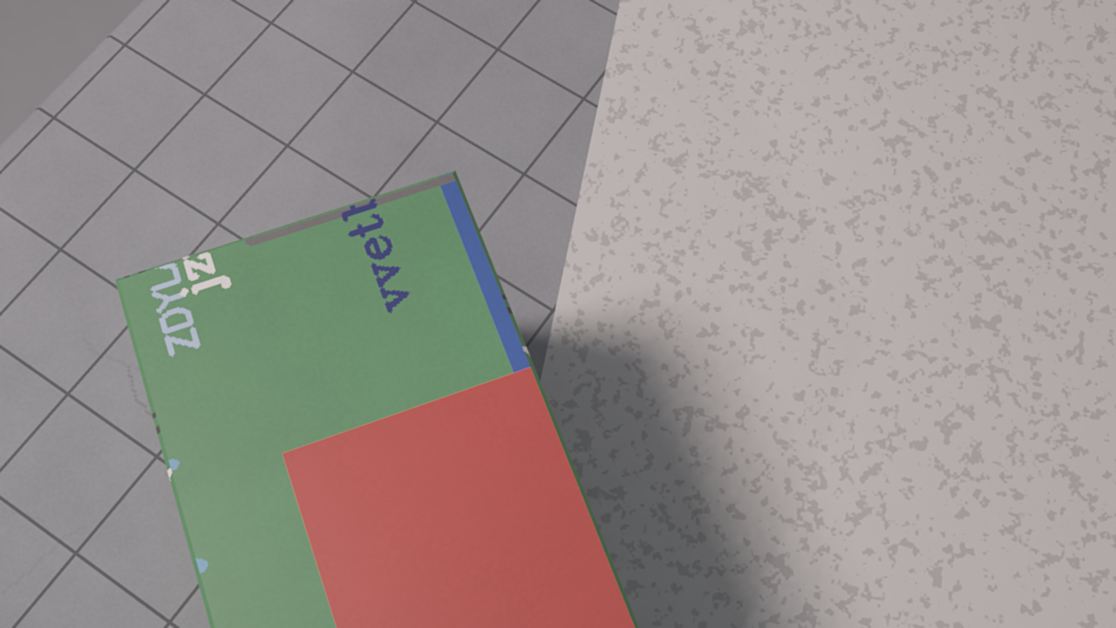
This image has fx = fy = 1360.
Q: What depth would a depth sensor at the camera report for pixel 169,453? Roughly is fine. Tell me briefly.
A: The depth is 24 cm.
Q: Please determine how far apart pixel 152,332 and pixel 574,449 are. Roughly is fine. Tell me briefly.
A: 11 cm or so.
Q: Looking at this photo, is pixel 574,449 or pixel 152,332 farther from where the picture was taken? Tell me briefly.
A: Looks like pixel 574,449.
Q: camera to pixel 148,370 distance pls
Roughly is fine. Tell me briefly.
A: I'd estimate 24 cm.
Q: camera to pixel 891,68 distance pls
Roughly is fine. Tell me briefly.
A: Its depth is about 36 cm.
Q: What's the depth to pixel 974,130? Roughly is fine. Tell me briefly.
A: It's 36 cm away.
